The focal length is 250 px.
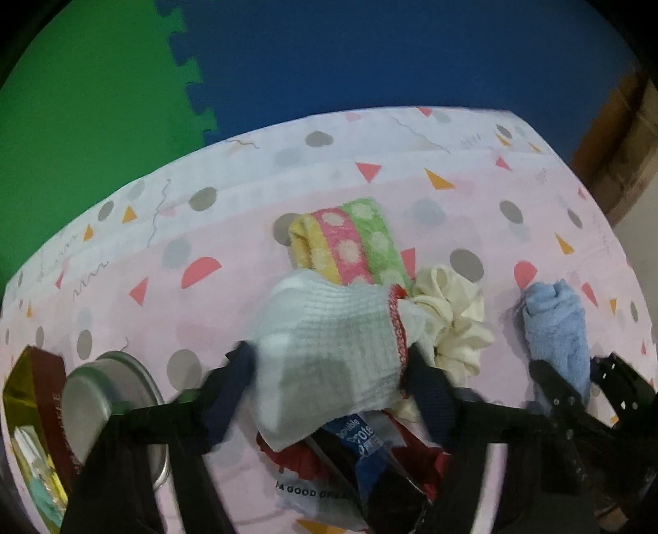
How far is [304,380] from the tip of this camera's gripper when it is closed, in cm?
3.5

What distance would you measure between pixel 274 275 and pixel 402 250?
0.100 metres

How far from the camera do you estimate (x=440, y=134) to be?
0.264m

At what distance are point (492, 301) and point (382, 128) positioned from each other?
22.8 cm

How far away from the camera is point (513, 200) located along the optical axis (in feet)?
0.711

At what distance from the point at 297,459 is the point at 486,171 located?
327 mm

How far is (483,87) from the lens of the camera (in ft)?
0.888

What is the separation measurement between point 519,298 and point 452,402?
160 mm

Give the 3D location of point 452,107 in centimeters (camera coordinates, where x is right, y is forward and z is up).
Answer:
(19.9, 29.9, 27.2)

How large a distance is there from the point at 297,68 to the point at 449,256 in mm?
266

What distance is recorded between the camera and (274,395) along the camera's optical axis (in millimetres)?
97

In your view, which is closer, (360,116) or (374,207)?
(374,207)

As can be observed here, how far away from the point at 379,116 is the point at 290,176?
0.160 meters

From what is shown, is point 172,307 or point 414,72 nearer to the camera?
point 172,307

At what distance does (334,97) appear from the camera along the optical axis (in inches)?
10.43

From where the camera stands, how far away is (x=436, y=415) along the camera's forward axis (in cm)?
7.3

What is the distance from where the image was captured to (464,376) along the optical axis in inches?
5.30

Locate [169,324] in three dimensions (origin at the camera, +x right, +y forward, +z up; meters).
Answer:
(-0.125, 0.169, -0.036)

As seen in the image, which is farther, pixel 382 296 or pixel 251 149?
pixel 251 149

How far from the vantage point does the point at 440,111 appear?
289 millimetres

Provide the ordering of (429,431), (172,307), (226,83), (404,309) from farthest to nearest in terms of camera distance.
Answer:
(226,83)
(172,307)
(404,309)
(429,431)

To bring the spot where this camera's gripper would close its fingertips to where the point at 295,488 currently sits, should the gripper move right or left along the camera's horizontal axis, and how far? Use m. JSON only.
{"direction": "left", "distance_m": 0.018}

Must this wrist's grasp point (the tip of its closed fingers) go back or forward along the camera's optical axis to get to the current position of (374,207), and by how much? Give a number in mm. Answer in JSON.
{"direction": "forward", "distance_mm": 45}

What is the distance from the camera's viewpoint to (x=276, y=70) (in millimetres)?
216

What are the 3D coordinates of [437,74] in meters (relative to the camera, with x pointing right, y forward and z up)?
(0.159, 0.251, 0.294)

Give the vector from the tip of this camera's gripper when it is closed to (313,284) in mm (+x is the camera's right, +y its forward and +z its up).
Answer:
(-7, 1, 32)

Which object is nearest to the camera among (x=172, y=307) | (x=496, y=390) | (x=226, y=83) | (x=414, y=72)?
(x=496, y=390)
